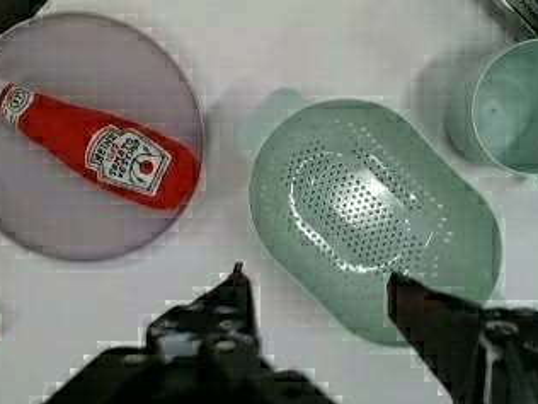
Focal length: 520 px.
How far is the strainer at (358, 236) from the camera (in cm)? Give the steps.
Real size ≈ 17.2 cm
Edges: (307, 288), (438, 157)
Apparent size = sqrt((438 - 307)^2 + (288 - 157)^2) = 185 px
Distance from the camera = focal length * real size / apparent size = 520 * 17.2 / 185 = 48.3 cm
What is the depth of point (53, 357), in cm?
54.7
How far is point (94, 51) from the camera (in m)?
0.55
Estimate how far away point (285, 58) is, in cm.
56.3
